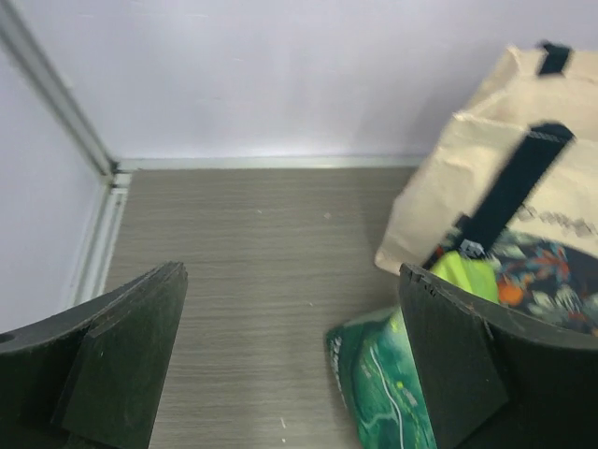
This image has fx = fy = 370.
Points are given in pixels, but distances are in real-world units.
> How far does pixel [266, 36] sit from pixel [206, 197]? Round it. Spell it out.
twenty-five centimetres
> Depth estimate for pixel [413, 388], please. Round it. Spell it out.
thirty-two centimetres
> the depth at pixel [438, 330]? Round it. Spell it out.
eleven centimetres
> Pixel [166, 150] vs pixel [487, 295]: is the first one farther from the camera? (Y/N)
Y
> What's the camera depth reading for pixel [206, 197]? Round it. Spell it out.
fifty-seven centimetres
